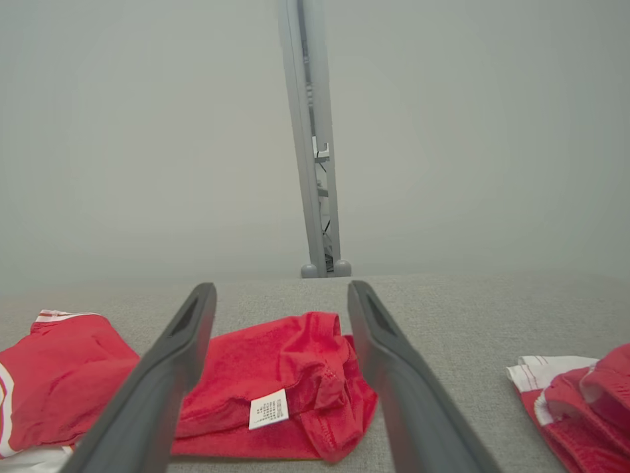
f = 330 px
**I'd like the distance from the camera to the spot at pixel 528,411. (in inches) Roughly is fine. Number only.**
9

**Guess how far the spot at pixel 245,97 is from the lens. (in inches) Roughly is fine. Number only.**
25

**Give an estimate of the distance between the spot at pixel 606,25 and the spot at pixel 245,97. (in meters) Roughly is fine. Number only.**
0.59

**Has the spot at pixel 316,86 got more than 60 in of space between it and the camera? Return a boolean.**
false

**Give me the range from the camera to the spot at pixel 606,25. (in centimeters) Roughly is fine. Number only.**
56

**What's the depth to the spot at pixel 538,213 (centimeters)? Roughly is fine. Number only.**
69

